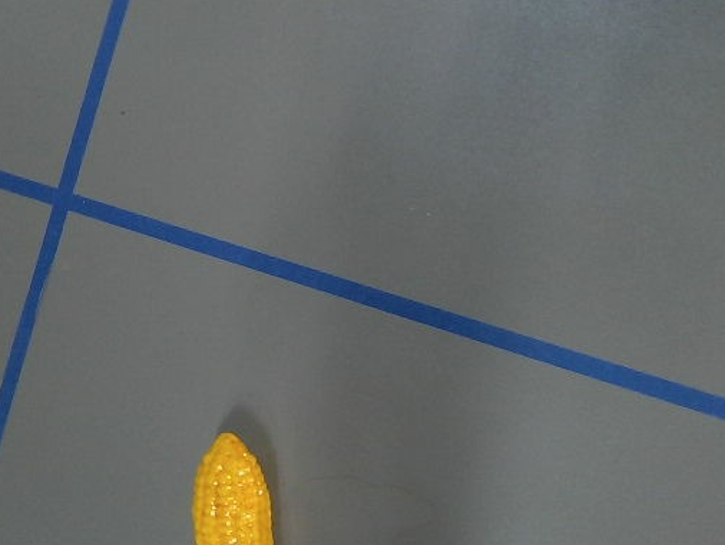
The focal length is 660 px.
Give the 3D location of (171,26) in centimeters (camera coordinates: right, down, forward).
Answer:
(-10.6, -13.6, 36.3)

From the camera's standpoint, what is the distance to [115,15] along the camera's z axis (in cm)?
36.9

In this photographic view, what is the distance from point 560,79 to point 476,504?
0.712 ft

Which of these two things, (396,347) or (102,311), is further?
(102,311)

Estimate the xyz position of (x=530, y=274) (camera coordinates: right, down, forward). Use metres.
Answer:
(0.084, 0.001, 0.332)

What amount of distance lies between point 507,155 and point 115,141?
8.47 inches

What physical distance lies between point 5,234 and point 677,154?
1.200 ft

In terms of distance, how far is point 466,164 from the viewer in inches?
13.29

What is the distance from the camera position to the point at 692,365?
32.1 cm

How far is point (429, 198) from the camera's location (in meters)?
0.341

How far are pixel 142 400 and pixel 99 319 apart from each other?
5.2 centimetres

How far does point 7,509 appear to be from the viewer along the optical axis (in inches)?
14.92

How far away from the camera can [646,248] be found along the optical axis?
1.062ft

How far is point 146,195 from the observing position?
365 millimetres

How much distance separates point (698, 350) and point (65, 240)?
0.340 metres

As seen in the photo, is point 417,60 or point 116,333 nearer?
point 417,60

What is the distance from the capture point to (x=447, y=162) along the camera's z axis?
0.339m

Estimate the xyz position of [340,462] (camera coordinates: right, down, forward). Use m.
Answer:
(-0.012, 0.100, 0.348)

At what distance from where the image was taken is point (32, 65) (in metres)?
0.377

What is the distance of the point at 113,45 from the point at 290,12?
0.339 ft
